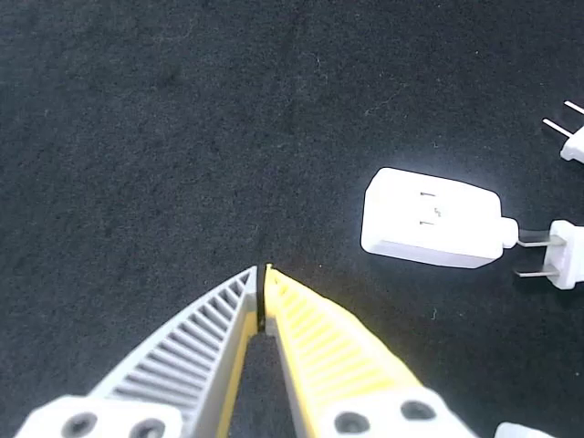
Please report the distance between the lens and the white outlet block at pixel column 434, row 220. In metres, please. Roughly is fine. approx. 0.15 m
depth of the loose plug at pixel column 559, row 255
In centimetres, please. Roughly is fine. approx. 15 cm
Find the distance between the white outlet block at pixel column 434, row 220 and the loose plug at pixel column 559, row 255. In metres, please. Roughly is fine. approx. 0.05 m
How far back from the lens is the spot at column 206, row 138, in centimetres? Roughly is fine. approx. 19 cm
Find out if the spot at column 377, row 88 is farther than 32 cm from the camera nope
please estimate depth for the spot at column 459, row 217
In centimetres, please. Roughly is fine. approx. 15 cm
